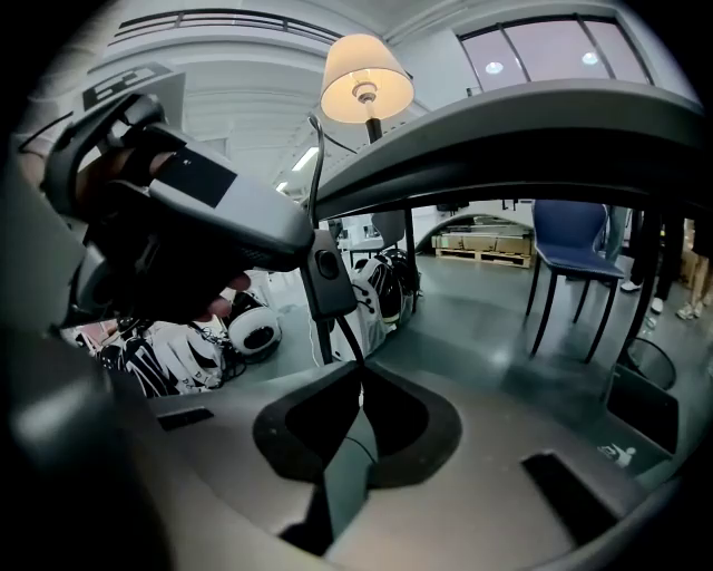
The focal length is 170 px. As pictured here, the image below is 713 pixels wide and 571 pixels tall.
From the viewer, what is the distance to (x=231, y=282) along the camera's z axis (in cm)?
9.4

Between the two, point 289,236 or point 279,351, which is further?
point 279,351

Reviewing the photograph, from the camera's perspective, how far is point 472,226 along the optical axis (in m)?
1.816

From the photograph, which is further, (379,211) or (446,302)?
(446,302)

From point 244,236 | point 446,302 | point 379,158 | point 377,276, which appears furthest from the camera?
point 446,302

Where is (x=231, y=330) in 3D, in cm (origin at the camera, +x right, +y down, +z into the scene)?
(-67.4, 26.9, 72.9)

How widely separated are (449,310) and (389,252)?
0.574 meters

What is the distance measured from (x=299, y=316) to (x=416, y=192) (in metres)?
1.404

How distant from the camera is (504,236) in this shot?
1.466 meters

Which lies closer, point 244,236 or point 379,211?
point 244,236

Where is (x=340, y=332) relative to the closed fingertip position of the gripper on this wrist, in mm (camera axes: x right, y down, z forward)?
(-82, 185, 612)

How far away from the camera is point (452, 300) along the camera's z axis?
3.759ft

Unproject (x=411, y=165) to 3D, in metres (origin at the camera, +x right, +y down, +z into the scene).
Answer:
(0.071, -0.158, 0.203)

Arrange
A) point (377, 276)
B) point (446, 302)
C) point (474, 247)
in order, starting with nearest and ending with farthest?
point (377, 276) → point (446, 302) → point (474, 247)

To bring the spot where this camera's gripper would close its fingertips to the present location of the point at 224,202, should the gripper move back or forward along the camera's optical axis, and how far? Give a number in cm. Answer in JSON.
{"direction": "back", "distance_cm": 5.2}

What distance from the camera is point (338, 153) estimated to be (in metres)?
3.675

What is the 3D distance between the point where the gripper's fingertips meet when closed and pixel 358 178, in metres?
0.297

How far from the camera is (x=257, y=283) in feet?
4.175

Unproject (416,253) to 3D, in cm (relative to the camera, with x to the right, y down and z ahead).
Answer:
(85.7, -39.2, 251.1)

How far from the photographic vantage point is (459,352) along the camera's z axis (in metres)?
0.707

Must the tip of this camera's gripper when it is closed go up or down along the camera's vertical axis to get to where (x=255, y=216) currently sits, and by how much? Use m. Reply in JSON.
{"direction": "up", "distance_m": 0.080}

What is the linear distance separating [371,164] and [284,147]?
4.128 metres

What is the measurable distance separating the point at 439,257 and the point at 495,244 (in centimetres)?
75.9

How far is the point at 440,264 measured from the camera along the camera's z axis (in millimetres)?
1896

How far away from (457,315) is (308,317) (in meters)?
1.129

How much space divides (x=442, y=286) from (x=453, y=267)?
21.36 inches

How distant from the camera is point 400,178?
0.227 metres
